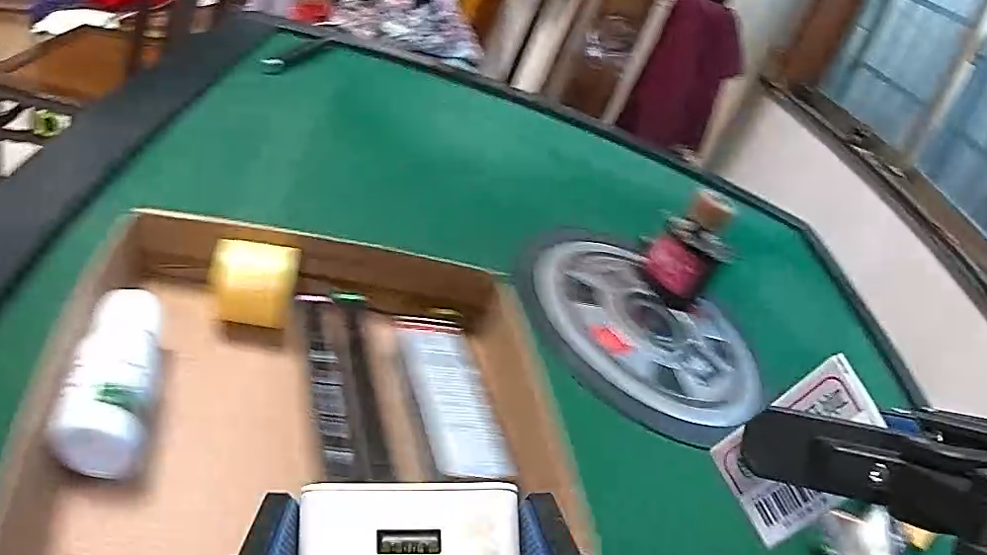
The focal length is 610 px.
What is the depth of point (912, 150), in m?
1.215
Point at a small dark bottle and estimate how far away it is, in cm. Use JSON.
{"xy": [684, 260], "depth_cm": 42.2}
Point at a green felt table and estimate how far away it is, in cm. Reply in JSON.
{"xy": [412, 151], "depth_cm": 50.1}
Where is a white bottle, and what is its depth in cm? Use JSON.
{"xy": [109, 383], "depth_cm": 20.4}
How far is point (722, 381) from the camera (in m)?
0.398
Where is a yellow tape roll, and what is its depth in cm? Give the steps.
Position in the image: (254, 281)
Edges: (207, 278), (295, 292)
Apparent size = sqrt((295 - 207)^2 + (292 - 278)^2) = 89 px
True size: about 4.1 cm
Distance from the camera = focal length * true size / apparent size = 610 * 4.1 / 89 = 28.1 cm
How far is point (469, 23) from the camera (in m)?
1.998
